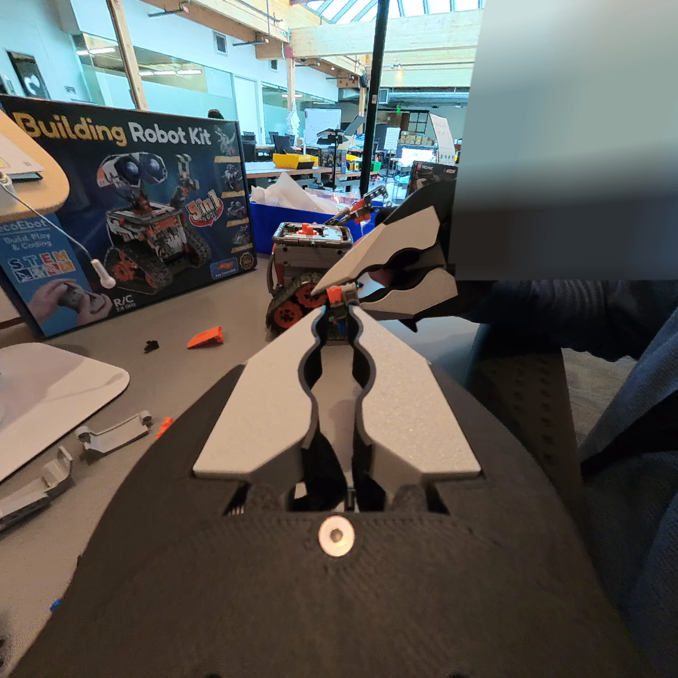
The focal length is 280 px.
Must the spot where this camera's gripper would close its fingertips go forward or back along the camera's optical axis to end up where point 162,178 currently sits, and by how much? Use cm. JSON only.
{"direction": "forward", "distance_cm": 21.7}

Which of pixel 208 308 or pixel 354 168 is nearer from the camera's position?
pixel 208 308

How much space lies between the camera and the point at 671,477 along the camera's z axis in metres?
0.175

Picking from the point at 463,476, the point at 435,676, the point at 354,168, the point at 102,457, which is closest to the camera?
the point at 435,676

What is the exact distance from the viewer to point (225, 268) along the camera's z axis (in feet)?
1.598

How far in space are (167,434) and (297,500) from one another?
0.157 meters

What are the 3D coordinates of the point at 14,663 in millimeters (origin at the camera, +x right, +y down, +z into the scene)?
(-152, 152, 133)

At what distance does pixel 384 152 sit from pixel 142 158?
555.1 cm

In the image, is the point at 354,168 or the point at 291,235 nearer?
the point at 291,235

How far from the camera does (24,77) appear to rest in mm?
4467

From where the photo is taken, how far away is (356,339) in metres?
0.108

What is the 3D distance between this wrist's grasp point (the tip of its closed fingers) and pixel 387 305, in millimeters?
48

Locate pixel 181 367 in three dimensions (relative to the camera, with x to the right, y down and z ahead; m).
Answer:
(-0.171, 0.031, 0.309)

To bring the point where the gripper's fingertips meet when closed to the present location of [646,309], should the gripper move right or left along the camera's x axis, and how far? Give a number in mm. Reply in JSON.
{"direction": "right", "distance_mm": 311}

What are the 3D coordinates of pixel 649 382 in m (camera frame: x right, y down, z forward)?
(0.230, 0.032, 0.211)

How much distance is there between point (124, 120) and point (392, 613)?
47.2cm

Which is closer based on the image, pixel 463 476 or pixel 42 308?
pixel 463 476

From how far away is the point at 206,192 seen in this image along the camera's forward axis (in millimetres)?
420

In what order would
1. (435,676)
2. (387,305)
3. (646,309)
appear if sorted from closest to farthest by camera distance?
1. (435,676)
2. (387,305)
3. (646,309)

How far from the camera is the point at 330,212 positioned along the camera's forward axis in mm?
549

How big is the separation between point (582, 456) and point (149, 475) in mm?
323

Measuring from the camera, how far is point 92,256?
337mm

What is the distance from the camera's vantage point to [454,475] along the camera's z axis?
2.47 inches

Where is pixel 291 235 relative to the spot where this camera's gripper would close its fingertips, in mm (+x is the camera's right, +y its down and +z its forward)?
(-57, -110, 192)

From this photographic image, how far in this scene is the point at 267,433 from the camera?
0.236 ft

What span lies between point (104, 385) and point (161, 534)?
0.295m

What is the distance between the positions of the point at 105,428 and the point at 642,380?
43.3 centimetres
